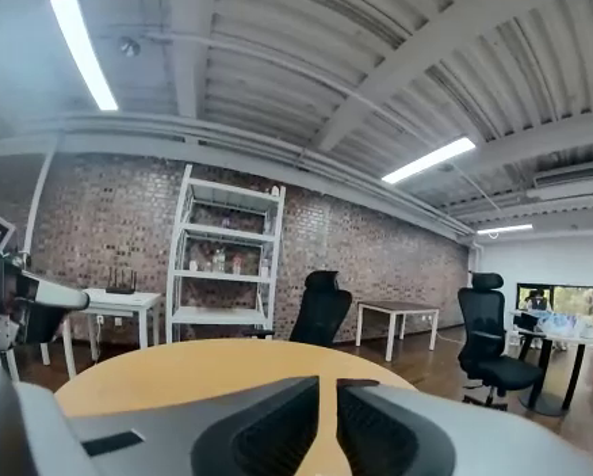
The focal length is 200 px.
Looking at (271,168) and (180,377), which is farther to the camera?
(271,168)

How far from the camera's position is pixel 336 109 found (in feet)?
6.708

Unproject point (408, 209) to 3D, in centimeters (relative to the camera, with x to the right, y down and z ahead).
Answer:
(196.4, -56.8, 334.8)

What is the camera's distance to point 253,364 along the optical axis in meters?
0.580

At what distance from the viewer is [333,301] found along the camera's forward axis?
1.182 meters

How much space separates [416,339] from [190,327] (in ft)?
11.244

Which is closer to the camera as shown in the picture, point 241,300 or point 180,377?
point 180,377

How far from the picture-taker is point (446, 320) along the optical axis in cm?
347.7

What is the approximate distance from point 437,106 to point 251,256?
8.459ft

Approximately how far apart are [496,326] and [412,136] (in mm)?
2201

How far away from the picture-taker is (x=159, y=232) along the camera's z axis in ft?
6.997

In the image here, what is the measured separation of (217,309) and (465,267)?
5.385m

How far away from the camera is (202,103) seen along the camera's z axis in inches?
78.67

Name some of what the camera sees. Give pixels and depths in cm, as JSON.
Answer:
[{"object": "table", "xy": [191, 369], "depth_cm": 50.1}]

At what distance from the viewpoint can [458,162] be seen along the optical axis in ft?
6.934

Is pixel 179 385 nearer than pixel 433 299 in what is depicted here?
Yes

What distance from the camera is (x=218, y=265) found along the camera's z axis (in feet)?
6.084

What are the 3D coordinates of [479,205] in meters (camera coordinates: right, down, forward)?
(3.231, -0.740, 2.850)
